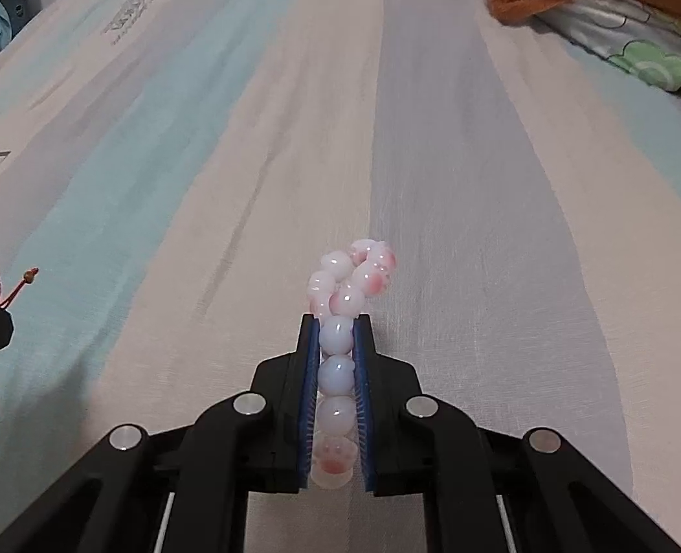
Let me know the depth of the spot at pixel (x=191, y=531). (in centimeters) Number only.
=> 4.7
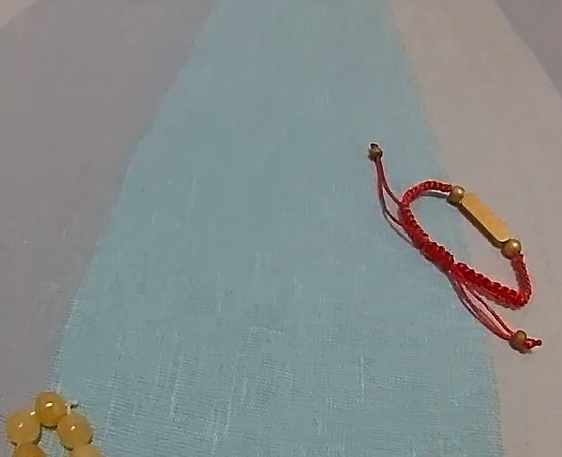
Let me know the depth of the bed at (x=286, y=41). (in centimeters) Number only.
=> 33.1
